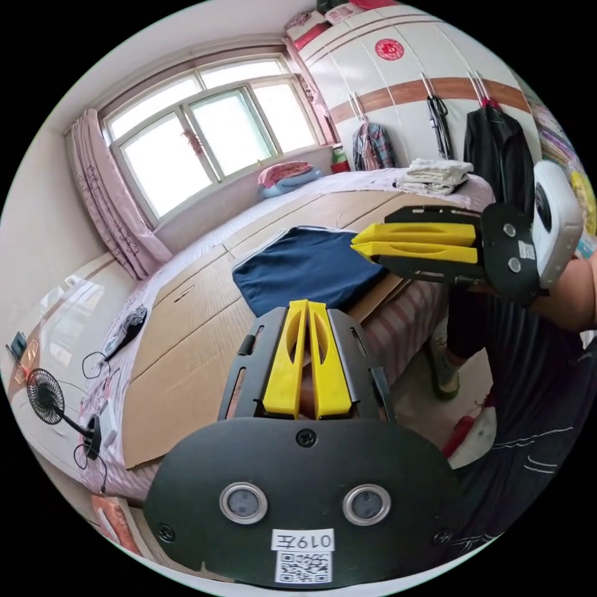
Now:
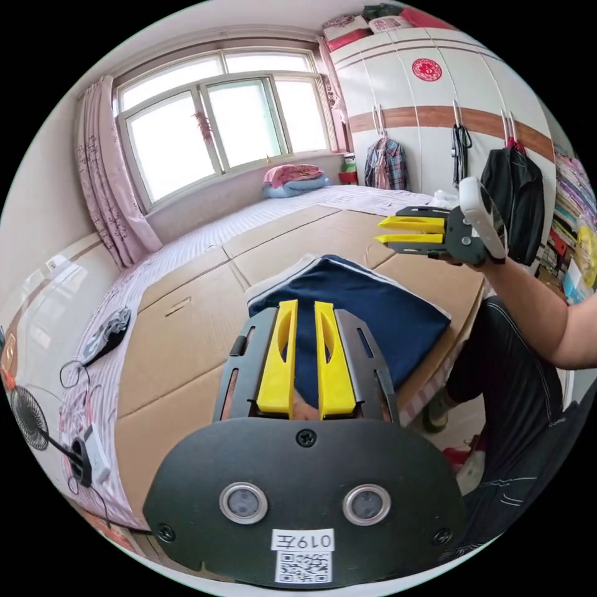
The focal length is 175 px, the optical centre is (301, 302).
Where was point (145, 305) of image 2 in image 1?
[158, 301]
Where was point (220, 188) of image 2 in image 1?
[219, 196]
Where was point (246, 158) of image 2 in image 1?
[239, 165]
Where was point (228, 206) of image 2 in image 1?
[229, 211]
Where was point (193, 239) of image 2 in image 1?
[199, 244]
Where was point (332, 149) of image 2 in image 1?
[320, 143]
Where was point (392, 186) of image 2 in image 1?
[381, 168]
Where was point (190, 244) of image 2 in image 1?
[197, 249]
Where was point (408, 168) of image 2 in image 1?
[394, 147]
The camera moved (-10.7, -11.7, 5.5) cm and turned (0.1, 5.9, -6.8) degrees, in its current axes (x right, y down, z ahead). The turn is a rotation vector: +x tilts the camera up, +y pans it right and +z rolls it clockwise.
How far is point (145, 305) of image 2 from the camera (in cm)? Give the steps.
Match in image 1: (158, 301)
Lens distortion: too large to triangulate
Depth ≈ 64.6 cm
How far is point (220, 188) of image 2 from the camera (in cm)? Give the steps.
Match in image 1: (219, 196)
Lens distortion: too large to triangulate
Depth ≈ 174.2 cm
